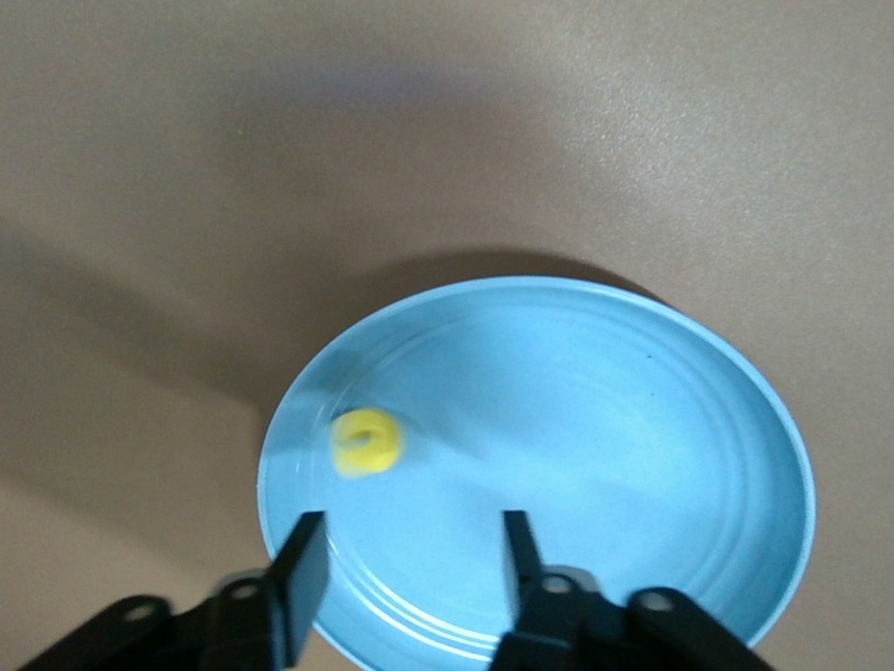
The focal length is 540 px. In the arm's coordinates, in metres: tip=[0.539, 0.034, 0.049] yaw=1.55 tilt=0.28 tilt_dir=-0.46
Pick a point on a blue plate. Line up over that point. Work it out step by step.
Blue plate: at (629, 462)
Spot straight below the gripper: (435, 450)
Offset right in the image ≈ 0.073 m
Offset up in the image ≈ -0.001 m
Image right, in the arm's axes = (cos(yaw), sin(yaw)) = (cos(1.55), sin(1.55)) = (0.021, 1.000)
Image up, in the arm's axes = (-sin(yaw), cos(yaw)) = (-1.000, 0.021)
Move = offset right * image right + offset up * image up = 0.073 * (0.021, 1.000) + (-0.001) * (-1.000, 0.021) = (0.003, 0.073) m
New position = tip + move = (0.539, 0.034) + (0.003, 0.073) = (0.542, 0.107) m
Length of the move = sqrt(0.003^2 + 0.073^2) = 0.073 m
Lined up before the move (within 0.02 m)? 0.073 >= 0.02, so no
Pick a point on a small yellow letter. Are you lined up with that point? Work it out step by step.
Small yellow letter: at (368, 443)
Spot straight below the gripper: (435, 450)
Offset right in the image ≈ -0.024 m
Offset up in the image ≈ 0.004 m
Image right, in the arm's axes = (cos(yaw), sin(yaw)) = (cos(1.55), sin(1.55)) = (0.021, 1.000)
Image up, in the arm's axes = (-sin(yaw), cos(yaw)) = (-1.000, 0.021)
Move = offset right * image right + offset up * image up = -0.024 * (0.021, 1.000) + 0.004 * (-1.000, 0.021) = (-0.005, -0.024) m
New position = tip + move = (0.539, 0.034) + (-0.005, -0.024) = (0.534, 0.010) m
Length of the move = sqrt((-0.005)^2 + (-0.024)^2) = 0.025 m
Lined up (within 0.02 m)? 0.025 >= 0.02, so no
